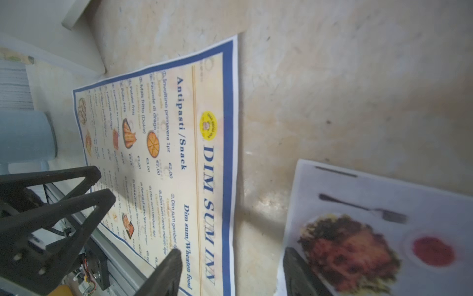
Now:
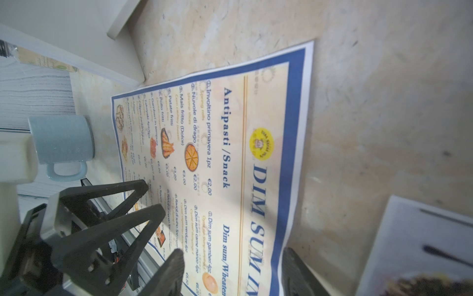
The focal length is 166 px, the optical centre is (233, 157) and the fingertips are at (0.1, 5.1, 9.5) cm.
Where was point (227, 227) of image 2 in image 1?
[187, 206]
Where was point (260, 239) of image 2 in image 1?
[211, 214]
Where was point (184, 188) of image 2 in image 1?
[148, 175]
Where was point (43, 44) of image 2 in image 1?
out of view
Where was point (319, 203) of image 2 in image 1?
[254, 173]
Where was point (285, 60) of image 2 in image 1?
[220, 51]
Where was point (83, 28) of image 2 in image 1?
[33, 16]
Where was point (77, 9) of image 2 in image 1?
out of view
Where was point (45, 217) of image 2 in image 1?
out of view
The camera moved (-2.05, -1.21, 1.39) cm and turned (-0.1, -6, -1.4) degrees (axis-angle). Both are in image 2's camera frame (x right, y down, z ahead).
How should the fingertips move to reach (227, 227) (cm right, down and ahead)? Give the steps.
Same point in image 1: (187, 206)
Lens distortion: small
With the camera's turn undone = (187, 206) rotated by (0.1, 6, 1.4) degrees = (204, 204)
Disparity in x = 204 - 227 = -23 px
Pixels from centre = 204 - 233 = -29 px
Depth = (focal length · move right - pixels from centre · move ahead) / disparity = (166 · (-2.05) - (-29) · 1.39) / (-23) = (-340.3 - (-40.31)) / (-23) = -299.99 / (-23) = 13.0 cm
Right of the camera ≈ -0.5 cm
Down from the camera ≈ 5.1 cm
From the fingertips = (right, down, depth) - fingertips = (-0.5, 5.1, 13.0) - (0.1, 5.1, 9.5) = (-0.6, 0.0, 3.5) cm
Between the fingers? no
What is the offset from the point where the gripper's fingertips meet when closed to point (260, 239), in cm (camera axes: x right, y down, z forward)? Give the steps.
Same point in image 1: (211, 214)
Lens distortion: small
With the camera's turn undone = (211, 214) rotated by (0.1, 6, 1.4) degrees = (227, 213)
Disparity in x = 227 - 260 = -33 px
Pixels from centre = 227 - 233 = -6 px
Depth = (focal length · move right - pixels from centre · move ahead) / disparity = (166 · (-2.05) - (-6) · 1.39) / (-33) = (-340.3 - (-8.34)) / (-33) = -331.96 / (-33) = 10.1 cm
Right of the camera ≈ 1.6 cm
Down from the camera ≈ 4.7 cm
From the fingertips = (right, down, depth) - fingertips = (1.6, 4.7, 10.1) - (0.1, 5.1, 9.5) = (1.5, -0.4, 0.6) cm
Between the fingers? maybe
